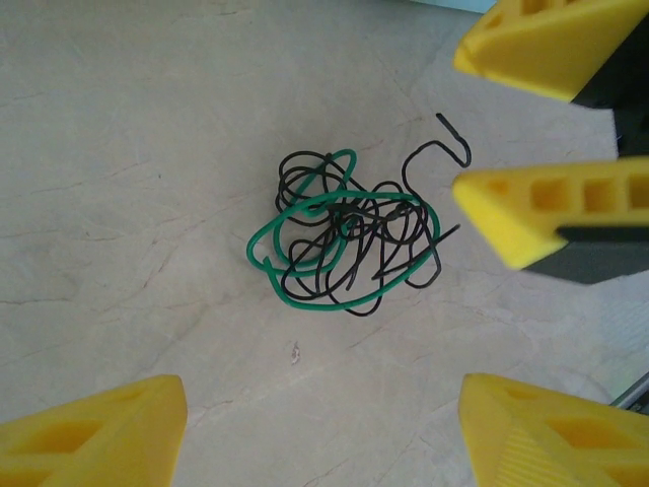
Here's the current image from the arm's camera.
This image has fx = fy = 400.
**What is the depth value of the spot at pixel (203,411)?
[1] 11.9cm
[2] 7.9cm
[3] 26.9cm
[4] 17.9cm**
[4]

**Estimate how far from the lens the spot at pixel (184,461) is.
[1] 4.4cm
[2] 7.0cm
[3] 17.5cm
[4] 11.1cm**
[3]

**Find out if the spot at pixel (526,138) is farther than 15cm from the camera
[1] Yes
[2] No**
[1]

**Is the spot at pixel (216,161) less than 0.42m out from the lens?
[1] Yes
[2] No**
[1]

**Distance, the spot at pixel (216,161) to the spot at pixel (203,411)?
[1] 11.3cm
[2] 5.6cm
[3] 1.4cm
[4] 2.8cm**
[1]

